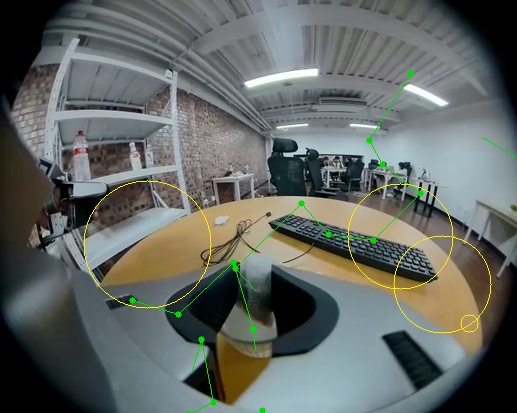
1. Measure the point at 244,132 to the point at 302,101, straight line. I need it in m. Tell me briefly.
roughly 2.06 meters
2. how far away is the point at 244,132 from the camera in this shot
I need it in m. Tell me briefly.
Estimated at 3.44 meters.
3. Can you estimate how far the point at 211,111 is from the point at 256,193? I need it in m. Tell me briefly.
Just about 2.59 meters.
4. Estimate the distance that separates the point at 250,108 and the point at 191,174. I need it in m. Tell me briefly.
Around 2.52 meters, point to point.
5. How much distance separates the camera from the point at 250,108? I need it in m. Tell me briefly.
Roughly 2.80 meters from the viewpoint.
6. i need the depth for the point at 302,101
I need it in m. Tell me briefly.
The camera is 2.92 meters from the point at 302,101.
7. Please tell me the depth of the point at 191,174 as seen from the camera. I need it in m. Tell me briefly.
Maybe 1.80 meters.
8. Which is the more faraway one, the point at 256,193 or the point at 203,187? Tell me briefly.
It would be the point at 256,193.
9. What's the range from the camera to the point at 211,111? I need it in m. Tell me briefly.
The depth is 2.02 meters.
